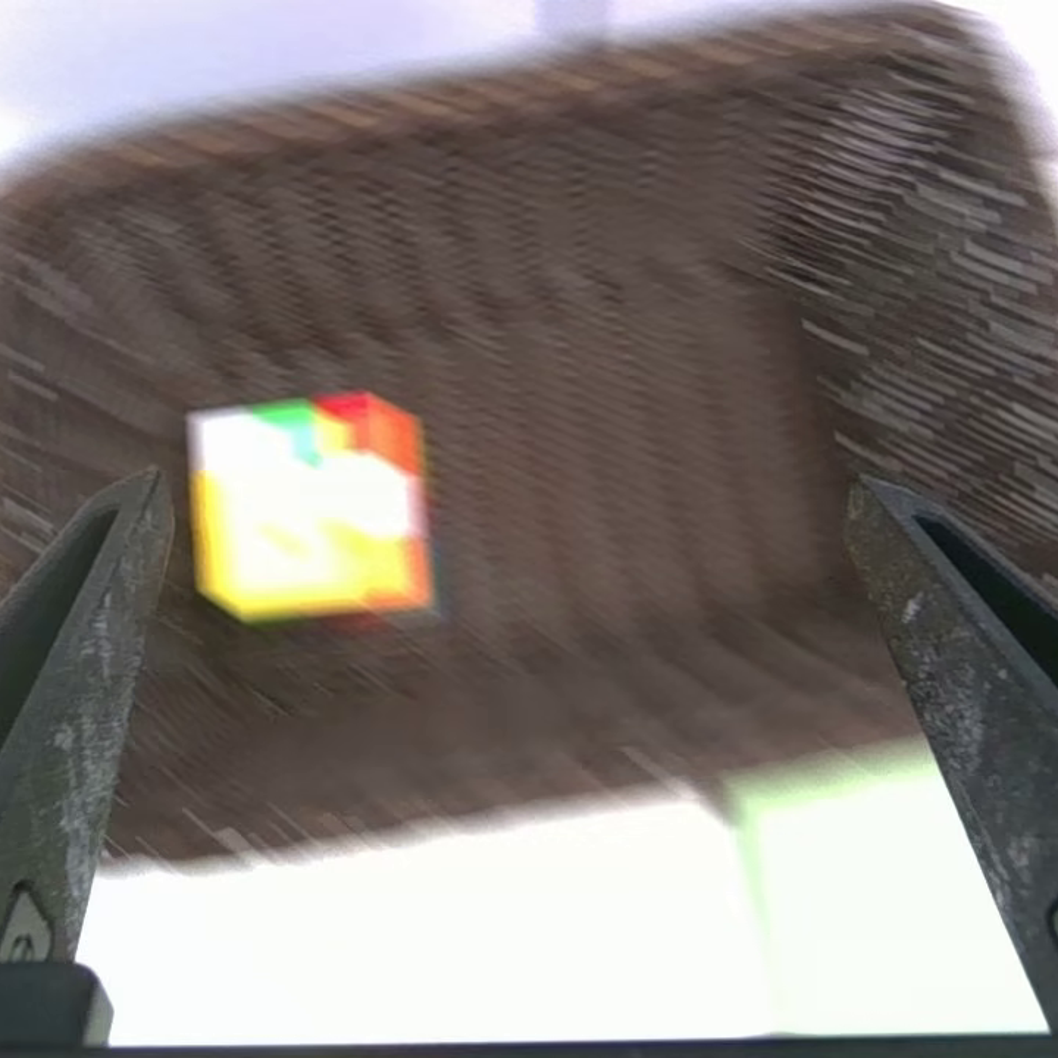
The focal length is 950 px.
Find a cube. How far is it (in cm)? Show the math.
Position in the image: (307, 507)
Edge pixels: (300, 401), (317, 616)
Size in the image = sqrt((317 - 300)^2 + (616 - 401)^2) = 216 px
Actual size ≈ 6.4 cm
Distance from the camera = focal length * actual size / size in the image = 950 * 6.4 / 216 = 28.1 cm
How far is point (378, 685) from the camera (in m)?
0.32
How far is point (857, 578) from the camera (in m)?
0.32
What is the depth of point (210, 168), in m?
0.27
